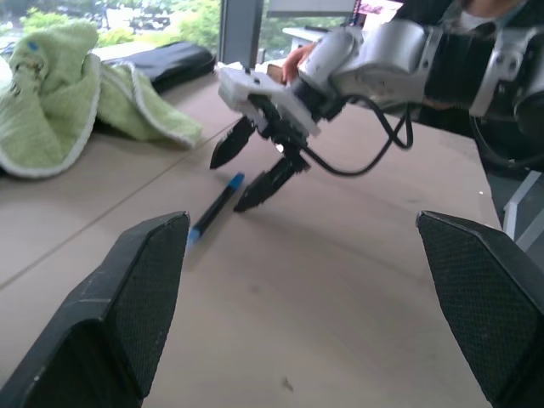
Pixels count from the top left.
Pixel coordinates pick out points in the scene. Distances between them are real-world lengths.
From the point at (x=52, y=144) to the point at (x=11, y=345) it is 8 inches.
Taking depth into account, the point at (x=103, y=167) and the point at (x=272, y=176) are 7 inches apart.
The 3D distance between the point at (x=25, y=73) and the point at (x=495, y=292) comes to 16 inches.
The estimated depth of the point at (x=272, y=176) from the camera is 13 inches.
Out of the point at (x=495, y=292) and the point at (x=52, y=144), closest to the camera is the point at (x=495, y=292).
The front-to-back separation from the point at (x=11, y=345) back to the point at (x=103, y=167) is 6 inches.
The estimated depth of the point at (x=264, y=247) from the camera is 12 inches.
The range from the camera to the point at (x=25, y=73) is 13 inches.
